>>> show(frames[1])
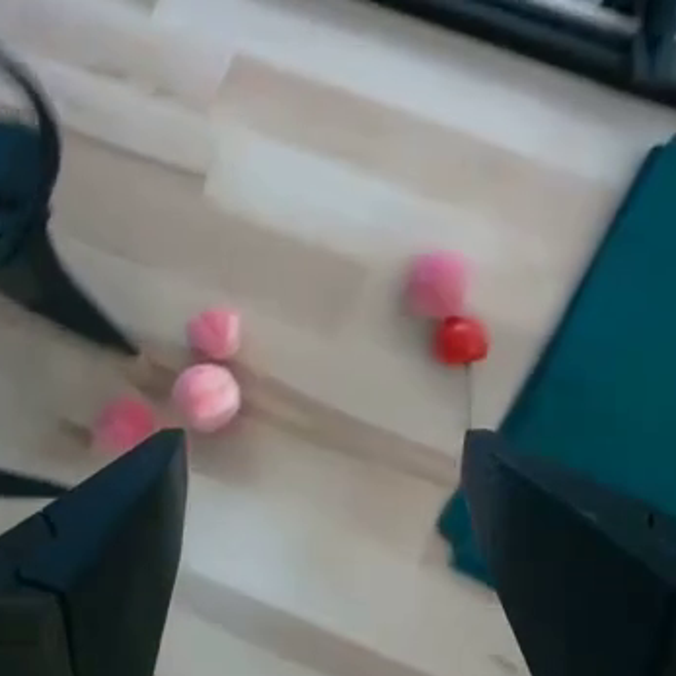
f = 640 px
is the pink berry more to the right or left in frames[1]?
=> left
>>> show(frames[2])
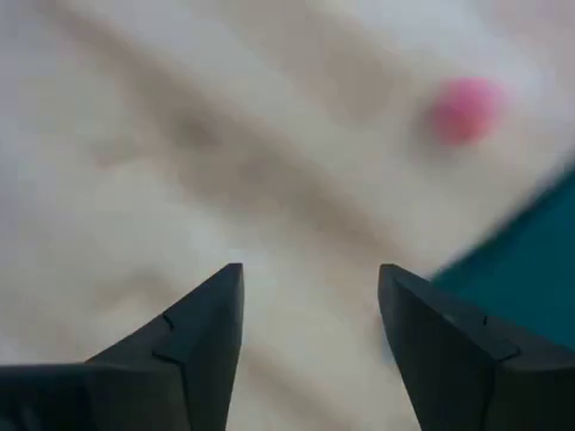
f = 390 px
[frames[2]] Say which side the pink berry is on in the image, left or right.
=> right
